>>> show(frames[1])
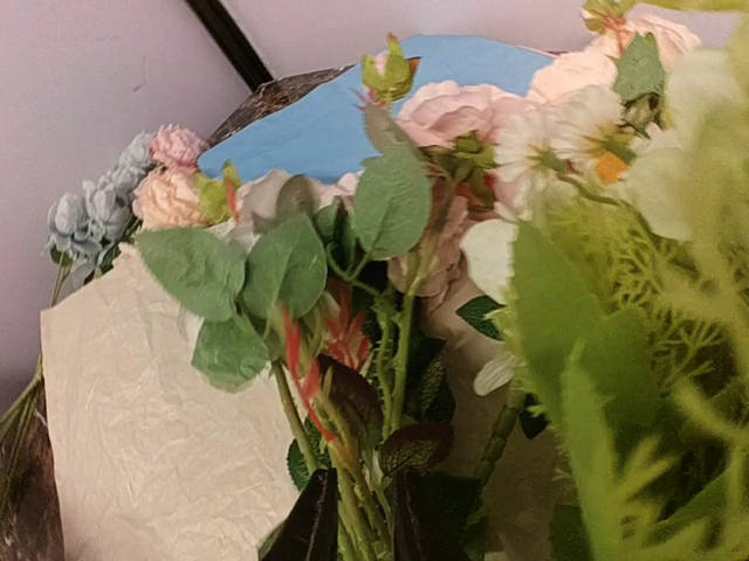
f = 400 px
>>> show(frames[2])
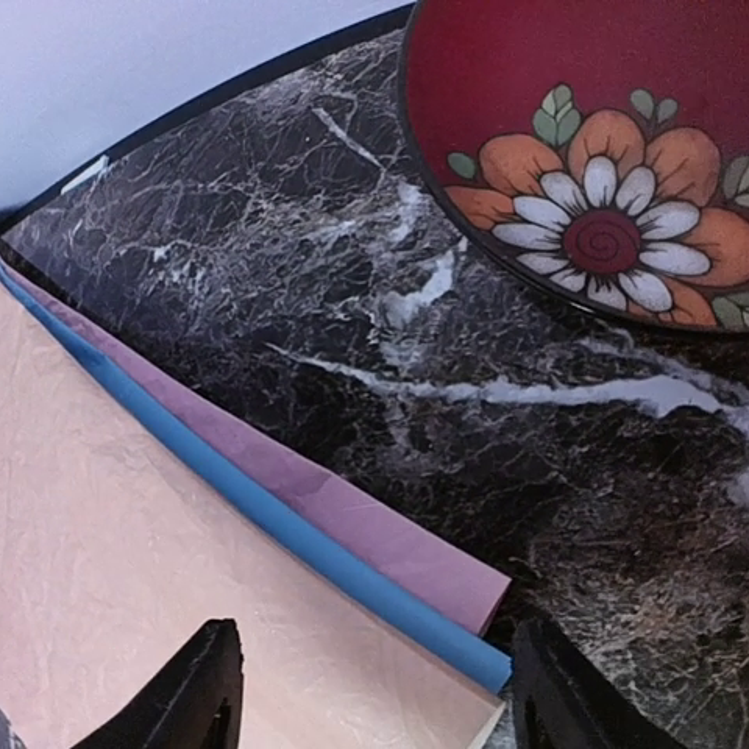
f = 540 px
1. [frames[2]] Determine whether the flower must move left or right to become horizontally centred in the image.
Left.
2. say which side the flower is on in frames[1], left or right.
Left.
